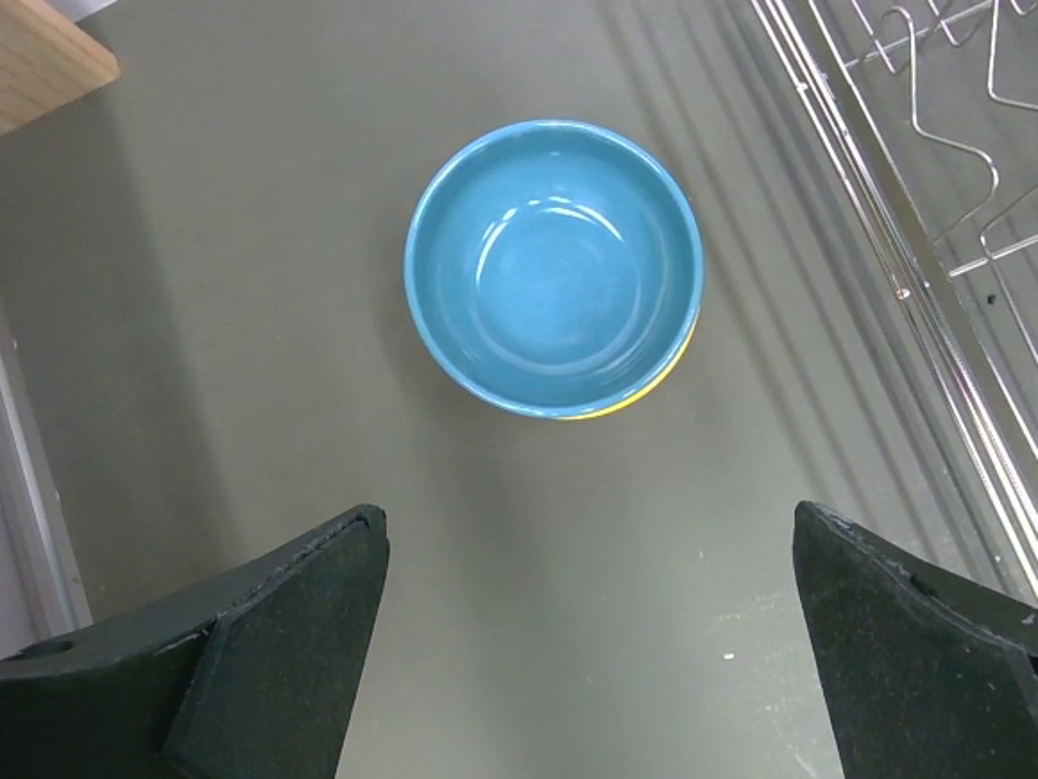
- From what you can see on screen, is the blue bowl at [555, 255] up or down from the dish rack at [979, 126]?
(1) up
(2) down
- 2
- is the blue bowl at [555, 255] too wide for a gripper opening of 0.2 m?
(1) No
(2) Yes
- 1
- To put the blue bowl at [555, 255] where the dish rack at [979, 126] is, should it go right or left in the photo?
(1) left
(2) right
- 2
